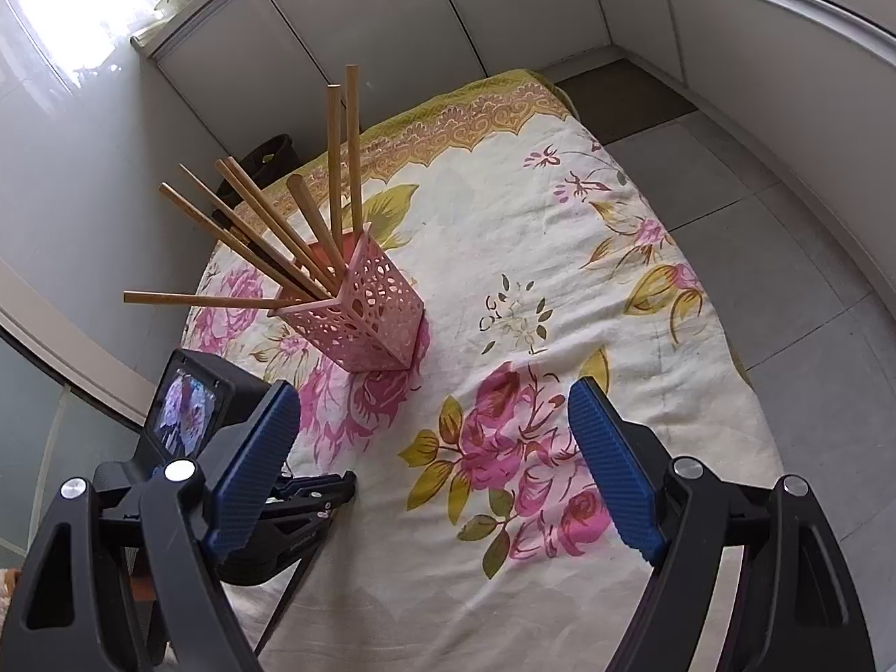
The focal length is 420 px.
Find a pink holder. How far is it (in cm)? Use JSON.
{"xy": [369, 323], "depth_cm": 29.6}
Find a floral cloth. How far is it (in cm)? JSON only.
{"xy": [474, 575], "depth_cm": 20.5}
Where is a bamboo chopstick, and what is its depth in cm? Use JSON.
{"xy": [354, 160], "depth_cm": 27.8}
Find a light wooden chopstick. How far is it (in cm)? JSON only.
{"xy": [131, 297], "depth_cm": 22.3}
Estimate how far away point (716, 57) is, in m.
0.56
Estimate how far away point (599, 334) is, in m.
0.27
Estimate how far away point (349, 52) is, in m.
0.99
